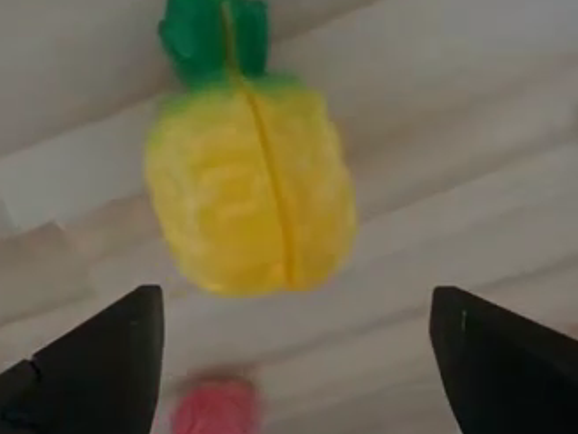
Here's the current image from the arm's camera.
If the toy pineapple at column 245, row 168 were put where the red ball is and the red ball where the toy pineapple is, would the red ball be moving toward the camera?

Yes

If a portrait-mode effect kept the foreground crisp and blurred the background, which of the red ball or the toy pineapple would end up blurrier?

The red ball

